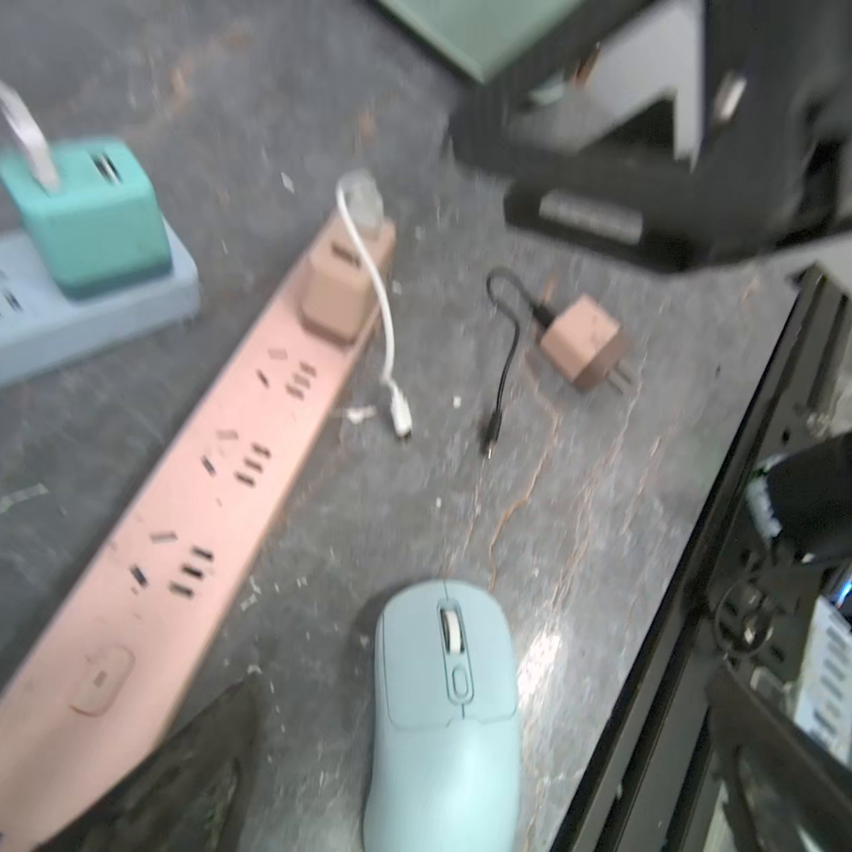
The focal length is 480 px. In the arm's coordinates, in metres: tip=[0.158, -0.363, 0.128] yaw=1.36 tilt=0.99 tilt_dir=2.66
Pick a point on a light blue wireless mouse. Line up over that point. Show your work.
Light blue wireless mouse: at (442, 803)
Going straight down, the gripper lands at: (383, 695)
Gap right in the image ≈ 0.023 m
Gap up in the image ≈ -0.031 m
Image right, in the arm's axes = (cos(yaw), sin(yaw)) = (cos(1.36), sin(1.36)) = (0.209, 0.978)
Image up, in the arm's axes = (-sin(yaw), cos(yaw)) = (-0.978, 0.209)
Move = gap right × image right + gap up × image up = 0.023 × (0.209, 0.978) + (-0.031) × (-0.978, 0.209) = (0.035, 0.016) m
Target = tip + move = (0.158, -0.363) + (0.035, 0.016) = (0.193, -0.347) m
Length of the move = √(0.035² + 0.016²) = 0.038 m
Lined up before the move (within 0.02 m)? 0.038 ≥ 0.02, so no
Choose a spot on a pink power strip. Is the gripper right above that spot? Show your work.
Pink power strip: at (87, 705)
Going straight down, the gripper lands at: (383, 695)
Gap right in the image ≈ -0.091 m
Gap up in the image ≈ -0.002 m
Image right, in the arm's axes = (cos(yaw), sin(yaw)) = (cos(1.36), sin(1.36)) = (0.209, 0.978)
Image up, in the arm's axes = (-sin(yaw), cos(yaw)) = (-0.978, 0.209)
Move = gap right × image right + gap up × image up = -0.091 × (0.209, 0.978) + (-0.002) × (-0.978, 0.209) = (-0.017, -0.089) m
Target = tip + move = (0.158, -0.363) + (-0.017, -0.089) = (0.141, -0.452) m
Length of the move = √((-0.017)² + (-0.089)²) = 0.091 m
Lined up (within 0.02 m)? 0.091 ≥ 0.02, so no
